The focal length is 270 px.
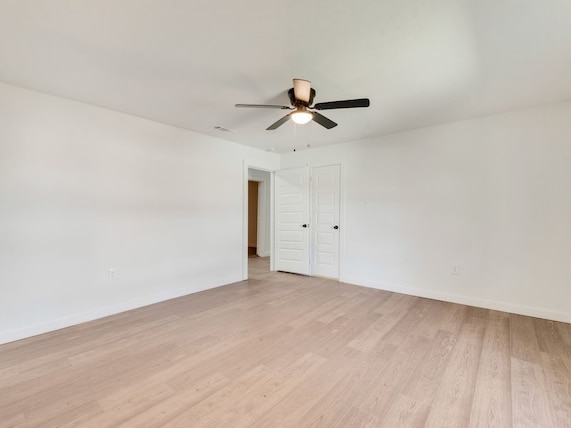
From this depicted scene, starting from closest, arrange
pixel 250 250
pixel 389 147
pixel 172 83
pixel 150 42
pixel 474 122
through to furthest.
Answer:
pixel 150 42
pixel 172 83
pixel 474 122
pixel 389 147
pixel 250 250

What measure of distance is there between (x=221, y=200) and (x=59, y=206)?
2.12 metres

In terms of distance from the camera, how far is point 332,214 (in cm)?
496

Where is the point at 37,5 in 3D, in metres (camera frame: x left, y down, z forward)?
(1.55, -1.31, 1.74)

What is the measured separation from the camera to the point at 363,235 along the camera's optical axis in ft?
14.9

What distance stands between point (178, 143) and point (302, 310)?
3.00 metres

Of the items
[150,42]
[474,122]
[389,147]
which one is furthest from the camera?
[389,147]

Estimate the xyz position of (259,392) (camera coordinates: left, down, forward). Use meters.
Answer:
(0.18, 1.25, 1.87)

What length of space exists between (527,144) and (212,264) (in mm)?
4707

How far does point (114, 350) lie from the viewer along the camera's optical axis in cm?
251

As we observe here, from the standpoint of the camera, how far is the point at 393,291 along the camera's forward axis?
13.7ft

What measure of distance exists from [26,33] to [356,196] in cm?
419

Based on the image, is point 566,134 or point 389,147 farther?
point 389,147

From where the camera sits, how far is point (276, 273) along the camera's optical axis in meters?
5.53

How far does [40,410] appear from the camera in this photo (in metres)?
1.77

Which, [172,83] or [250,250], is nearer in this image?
[172,83]

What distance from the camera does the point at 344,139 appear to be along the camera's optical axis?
458 cm

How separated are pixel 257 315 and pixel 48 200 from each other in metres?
2.62

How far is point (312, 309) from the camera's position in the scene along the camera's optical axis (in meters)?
3.44

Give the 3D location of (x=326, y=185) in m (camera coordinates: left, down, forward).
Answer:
(-0.79, -0.54, 5.04)

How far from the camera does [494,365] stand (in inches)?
83.9

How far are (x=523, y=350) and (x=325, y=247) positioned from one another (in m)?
3.12

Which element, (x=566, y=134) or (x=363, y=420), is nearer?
(x=363, y=420)
